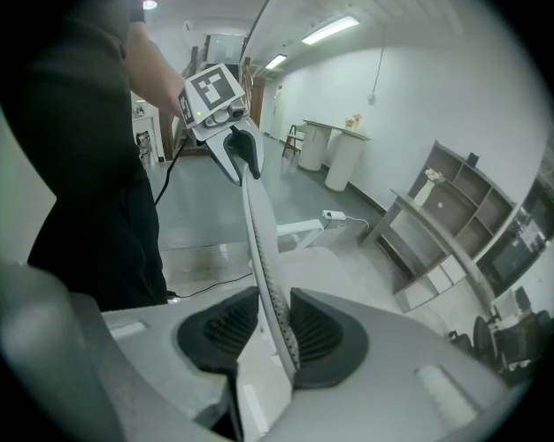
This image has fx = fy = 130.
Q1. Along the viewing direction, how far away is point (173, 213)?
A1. about 95.3cm

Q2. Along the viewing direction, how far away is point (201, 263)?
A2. about 86.8cm

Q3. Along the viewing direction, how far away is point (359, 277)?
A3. about 109.1cm

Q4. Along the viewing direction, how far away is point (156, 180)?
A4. about 126.5cm

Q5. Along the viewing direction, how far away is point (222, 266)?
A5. about 96.7cm

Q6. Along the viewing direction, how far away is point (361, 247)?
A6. about 138.3cm

